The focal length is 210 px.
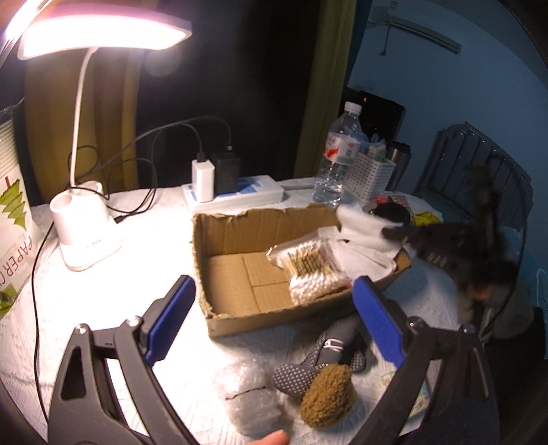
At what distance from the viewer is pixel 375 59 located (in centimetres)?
143.3

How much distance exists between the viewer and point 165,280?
221 millimetres

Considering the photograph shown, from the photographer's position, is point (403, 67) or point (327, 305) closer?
point (327, 305)

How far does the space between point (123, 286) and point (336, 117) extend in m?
1.173

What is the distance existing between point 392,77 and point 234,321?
2305mm

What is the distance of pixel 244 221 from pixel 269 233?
0.140 ft

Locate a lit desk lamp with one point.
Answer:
(85, 232)

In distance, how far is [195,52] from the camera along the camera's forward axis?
0.486 meters

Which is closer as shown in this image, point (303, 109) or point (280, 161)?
point (303, 109)

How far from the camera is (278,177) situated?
3.632 feet

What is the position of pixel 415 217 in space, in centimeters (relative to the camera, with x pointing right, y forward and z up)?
(34.3, 41.9, 0.9)

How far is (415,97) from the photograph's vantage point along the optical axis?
140.5cm

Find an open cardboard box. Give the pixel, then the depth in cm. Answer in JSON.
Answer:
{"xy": [218, 260], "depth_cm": 25.9}

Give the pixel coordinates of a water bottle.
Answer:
[337, 154]

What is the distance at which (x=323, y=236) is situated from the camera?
0.894 ft

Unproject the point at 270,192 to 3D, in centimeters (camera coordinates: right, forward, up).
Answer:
(-0.4, 39.5, 5.5)

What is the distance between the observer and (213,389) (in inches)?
5.43

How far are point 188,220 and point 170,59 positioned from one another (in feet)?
1.810

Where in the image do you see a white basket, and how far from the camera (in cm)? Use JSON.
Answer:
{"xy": [374, 174], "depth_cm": 45.0}

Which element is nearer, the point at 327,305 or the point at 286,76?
the point at 327,305

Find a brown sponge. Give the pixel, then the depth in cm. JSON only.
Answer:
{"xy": [329, 397], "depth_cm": 10.7}

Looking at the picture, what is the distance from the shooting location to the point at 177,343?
0.541 feet
